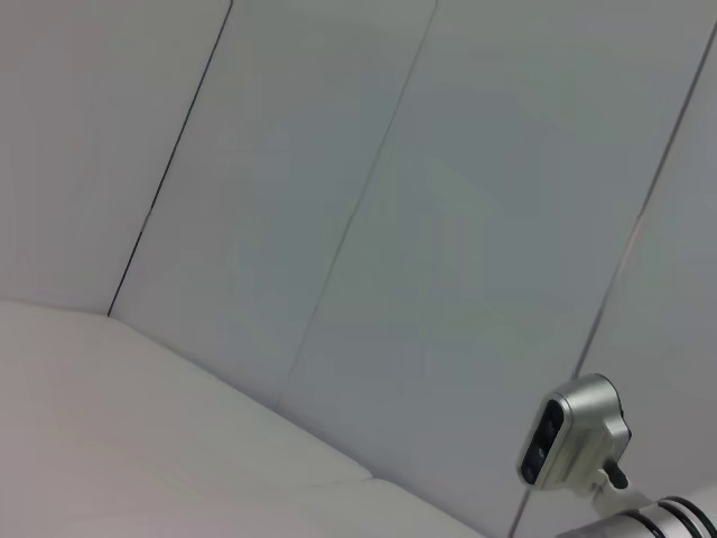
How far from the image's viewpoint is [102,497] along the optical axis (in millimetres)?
535

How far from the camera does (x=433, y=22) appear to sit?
1.01m

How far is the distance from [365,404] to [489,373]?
181mm

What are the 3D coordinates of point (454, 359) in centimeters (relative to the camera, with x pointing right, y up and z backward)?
(13.7, -11.3, -90.5)

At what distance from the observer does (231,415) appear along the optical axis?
90.0cm

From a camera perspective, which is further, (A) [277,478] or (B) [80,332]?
(B) [80,332]

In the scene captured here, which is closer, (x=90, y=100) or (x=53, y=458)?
(x=53, y=458)

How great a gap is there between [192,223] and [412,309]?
436mm

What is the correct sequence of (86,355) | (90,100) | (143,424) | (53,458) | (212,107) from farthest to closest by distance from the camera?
(212,107), (90,100), (86,355), (143,424), (53,458)

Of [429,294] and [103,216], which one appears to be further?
[103,216]

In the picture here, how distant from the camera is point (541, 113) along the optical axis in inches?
35.86

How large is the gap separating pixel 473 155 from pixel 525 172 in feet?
0.26

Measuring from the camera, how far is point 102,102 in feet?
3.46

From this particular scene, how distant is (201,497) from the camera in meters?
0.61

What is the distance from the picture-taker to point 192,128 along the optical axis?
3.924 ft

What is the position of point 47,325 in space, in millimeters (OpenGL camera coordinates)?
(-433, -74, -983)

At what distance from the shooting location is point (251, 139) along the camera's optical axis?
44.53 inches

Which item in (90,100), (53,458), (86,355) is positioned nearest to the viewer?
(53,458)

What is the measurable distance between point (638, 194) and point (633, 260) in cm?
8.2

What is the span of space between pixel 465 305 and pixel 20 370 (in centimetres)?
54.0

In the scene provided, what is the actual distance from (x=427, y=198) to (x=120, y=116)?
50.8 cm

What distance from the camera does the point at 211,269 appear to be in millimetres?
1123

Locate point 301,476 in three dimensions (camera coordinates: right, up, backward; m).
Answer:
(-0.056, -0.231, -0.777)
